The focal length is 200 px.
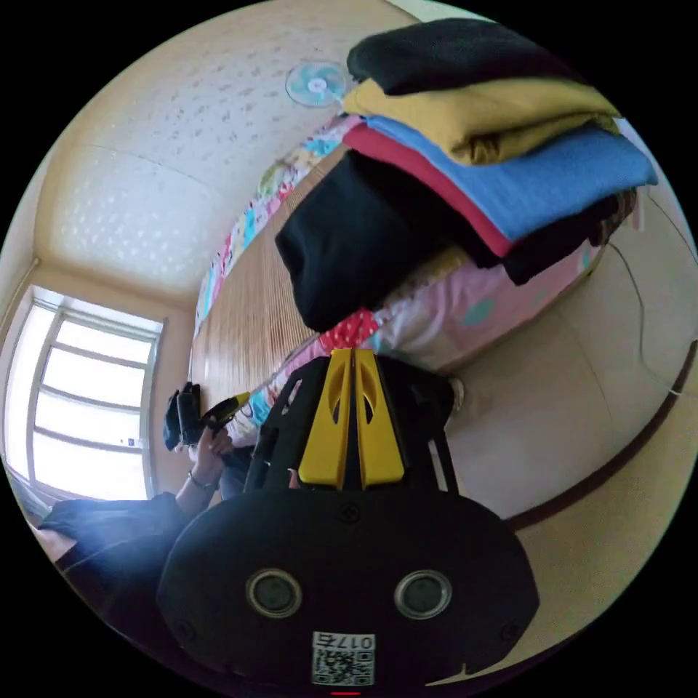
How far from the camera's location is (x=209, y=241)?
1.277m

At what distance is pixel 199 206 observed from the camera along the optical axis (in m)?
1.008

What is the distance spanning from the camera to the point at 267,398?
0.409m

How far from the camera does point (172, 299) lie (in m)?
1.578

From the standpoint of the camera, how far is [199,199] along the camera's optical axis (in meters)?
0.962

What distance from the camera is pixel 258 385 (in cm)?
46.0

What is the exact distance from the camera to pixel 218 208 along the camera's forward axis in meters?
1.085

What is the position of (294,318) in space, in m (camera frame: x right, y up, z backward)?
(-0.112, 0.076, -0.416)

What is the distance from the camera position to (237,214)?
3.881 feet

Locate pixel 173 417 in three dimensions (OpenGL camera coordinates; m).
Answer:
(-0.813, -0.292, -0.712)

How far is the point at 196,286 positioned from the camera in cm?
157.6
